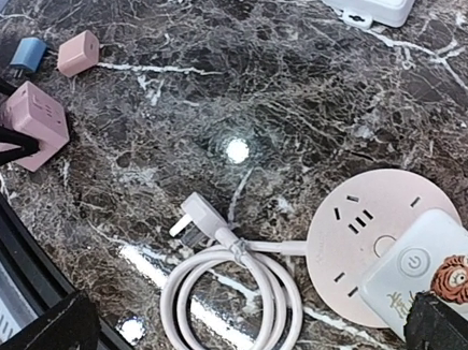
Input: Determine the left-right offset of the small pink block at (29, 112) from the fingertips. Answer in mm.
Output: 212 millimeters left.
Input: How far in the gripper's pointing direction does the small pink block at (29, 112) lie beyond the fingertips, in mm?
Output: 221 millimeters.
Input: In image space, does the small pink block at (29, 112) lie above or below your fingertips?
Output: Above.
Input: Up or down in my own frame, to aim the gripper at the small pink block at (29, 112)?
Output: Down.
